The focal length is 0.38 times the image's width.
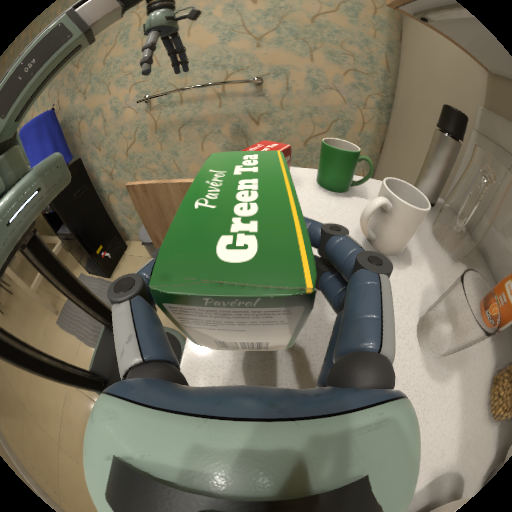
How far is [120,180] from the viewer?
1077 millimetres

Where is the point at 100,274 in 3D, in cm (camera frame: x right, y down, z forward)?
(-130.2, 15.5, 127.2)

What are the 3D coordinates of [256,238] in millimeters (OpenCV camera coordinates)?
(0, -7, 77)

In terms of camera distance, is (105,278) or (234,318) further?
(105,278)

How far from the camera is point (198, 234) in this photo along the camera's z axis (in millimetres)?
80

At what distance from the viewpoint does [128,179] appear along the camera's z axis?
1.071 metres

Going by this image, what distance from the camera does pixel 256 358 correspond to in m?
0.175

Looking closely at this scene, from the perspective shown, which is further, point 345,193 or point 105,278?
point 105,278

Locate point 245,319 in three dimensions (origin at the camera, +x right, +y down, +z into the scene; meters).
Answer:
(-0.004, 0.025, 0.074)

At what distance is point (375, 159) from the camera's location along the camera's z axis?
0.811 m

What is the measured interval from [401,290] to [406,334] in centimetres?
6.4

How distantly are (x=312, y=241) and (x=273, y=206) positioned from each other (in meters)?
0.032

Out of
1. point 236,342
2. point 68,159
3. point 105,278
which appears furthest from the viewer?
point 105,278

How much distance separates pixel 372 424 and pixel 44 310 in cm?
238.9

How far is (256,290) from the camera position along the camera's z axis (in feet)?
0.205

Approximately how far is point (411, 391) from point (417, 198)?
0.263 metres

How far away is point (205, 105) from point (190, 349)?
993 millimetres

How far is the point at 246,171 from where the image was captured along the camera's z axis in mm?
120

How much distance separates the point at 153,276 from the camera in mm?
66

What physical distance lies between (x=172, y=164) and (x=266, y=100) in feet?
2.087

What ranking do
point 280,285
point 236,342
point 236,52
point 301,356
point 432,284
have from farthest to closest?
point 236,52 > point 432,284 > point 301,356 > point 236,342 > point 280,285

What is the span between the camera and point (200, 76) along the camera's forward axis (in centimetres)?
60.0

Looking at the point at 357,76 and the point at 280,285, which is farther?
the point at 357,76
